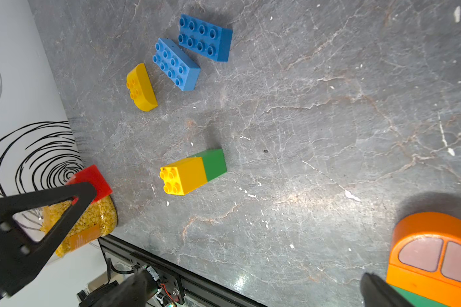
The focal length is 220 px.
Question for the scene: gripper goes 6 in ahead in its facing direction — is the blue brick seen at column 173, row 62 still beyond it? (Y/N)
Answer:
Y
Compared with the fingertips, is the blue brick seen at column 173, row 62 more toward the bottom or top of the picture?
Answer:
top
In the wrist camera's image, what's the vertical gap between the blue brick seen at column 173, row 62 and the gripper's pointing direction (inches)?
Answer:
2.6 in up
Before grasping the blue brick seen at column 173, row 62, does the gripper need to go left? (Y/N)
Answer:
Y
